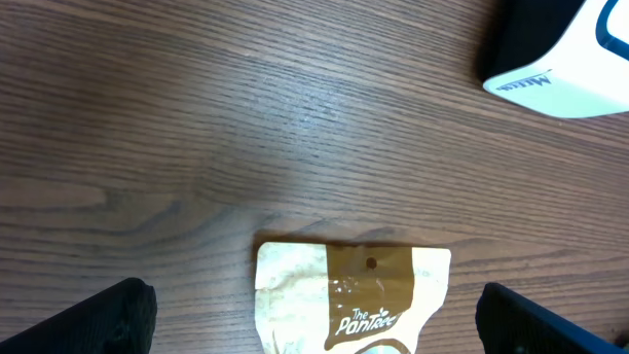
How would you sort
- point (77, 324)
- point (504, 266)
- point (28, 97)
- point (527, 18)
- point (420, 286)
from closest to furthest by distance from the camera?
1. point (77, 324)
2. point (28, 97)
3. point (527, 18)
4. point (420, 286)
5. point (504, 266)

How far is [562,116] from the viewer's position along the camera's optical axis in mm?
241

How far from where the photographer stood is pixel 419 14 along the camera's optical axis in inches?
8.31

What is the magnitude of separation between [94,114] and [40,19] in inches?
1.93

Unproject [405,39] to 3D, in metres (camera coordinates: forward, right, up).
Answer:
(0.212, 0.058, 0.087)

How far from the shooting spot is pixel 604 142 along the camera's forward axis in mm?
277

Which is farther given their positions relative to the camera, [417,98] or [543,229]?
[543,229]

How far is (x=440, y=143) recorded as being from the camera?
236 mm

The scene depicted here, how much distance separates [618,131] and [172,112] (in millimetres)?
345

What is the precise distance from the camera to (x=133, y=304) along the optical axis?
87 millimetres

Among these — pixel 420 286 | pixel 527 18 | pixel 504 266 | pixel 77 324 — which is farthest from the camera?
pixel 504 266

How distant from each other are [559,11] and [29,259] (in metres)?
0.32

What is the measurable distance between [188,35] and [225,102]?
0.130 ft

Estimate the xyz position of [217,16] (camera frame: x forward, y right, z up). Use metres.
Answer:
(0.181, -0.053, 0.087)

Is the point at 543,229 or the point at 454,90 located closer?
the point at 454,90

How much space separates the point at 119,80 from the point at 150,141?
35 millimetres

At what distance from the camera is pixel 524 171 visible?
0.26 m

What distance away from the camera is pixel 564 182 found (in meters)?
0.28

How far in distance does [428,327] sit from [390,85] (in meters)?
0.20

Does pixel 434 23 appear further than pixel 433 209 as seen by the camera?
No

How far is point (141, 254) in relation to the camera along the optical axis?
0.20 meters

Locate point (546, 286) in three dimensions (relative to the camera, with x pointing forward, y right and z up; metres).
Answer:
(0.298, 0.209, -0.099)

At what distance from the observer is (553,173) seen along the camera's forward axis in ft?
0.89
